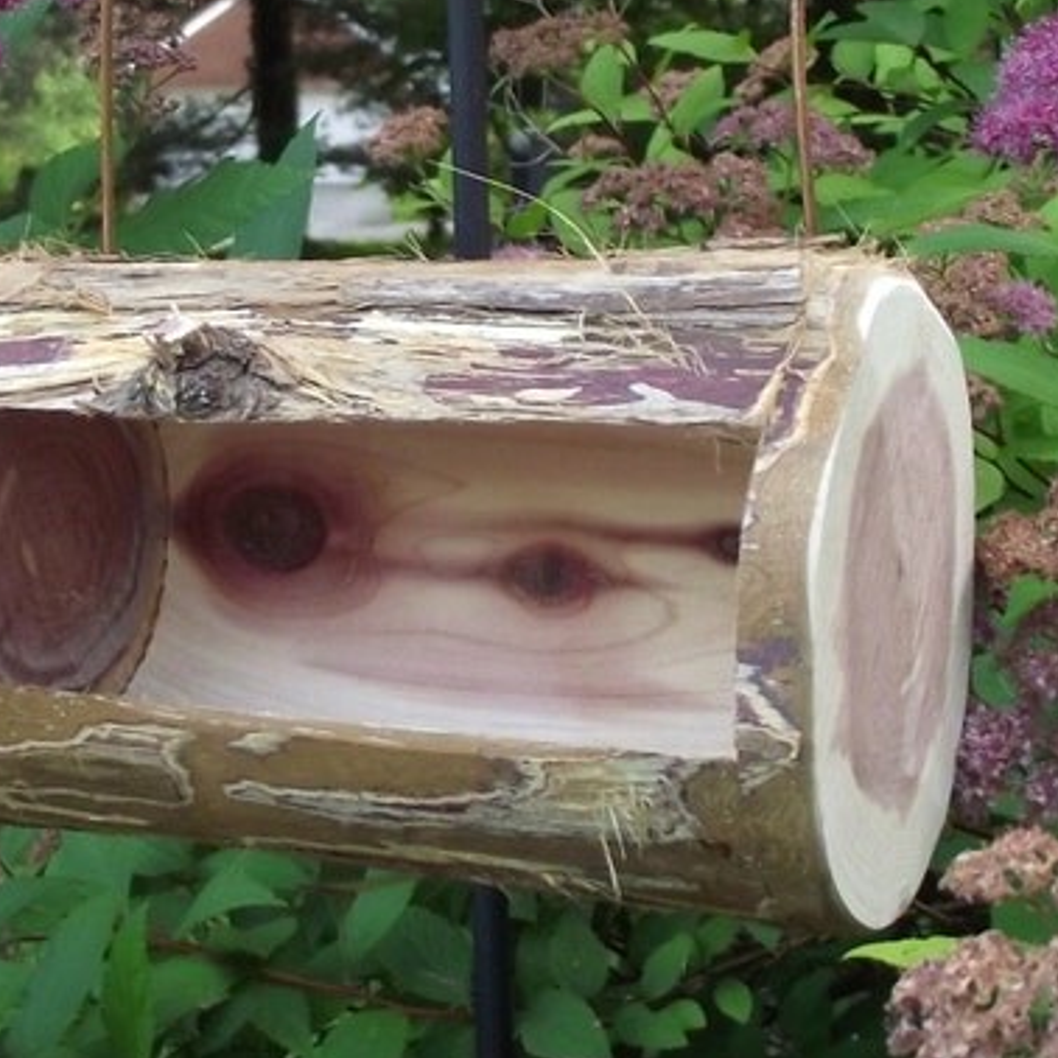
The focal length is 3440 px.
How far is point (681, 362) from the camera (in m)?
0.75
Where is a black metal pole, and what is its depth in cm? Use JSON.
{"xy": [474, 244], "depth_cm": 92.9}
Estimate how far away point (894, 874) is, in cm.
77.5
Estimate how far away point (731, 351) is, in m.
0.75
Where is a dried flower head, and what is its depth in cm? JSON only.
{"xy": [1017, 1051], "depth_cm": 67.9}
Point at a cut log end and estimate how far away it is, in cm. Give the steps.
Pixel: (891, 603)
Edges: (874, 922), (908, 284)
Size in pixels = √((908 − 874)² + (922 − 284)²) = 639 px
Actual size ≈ 14.3 cm
Distance from the camera = focal length × actual size / size in pixels = 3440 × 14.3 / 639 = 77.0 cm
